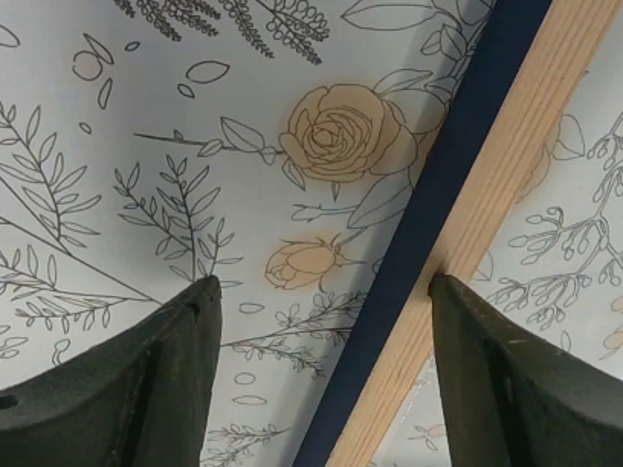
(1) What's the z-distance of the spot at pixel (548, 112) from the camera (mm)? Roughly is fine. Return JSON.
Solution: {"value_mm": 132}
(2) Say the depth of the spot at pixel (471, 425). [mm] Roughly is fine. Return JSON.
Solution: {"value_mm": 107}
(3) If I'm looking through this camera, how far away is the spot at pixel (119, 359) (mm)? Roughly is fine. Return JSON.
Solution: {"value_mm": 93}
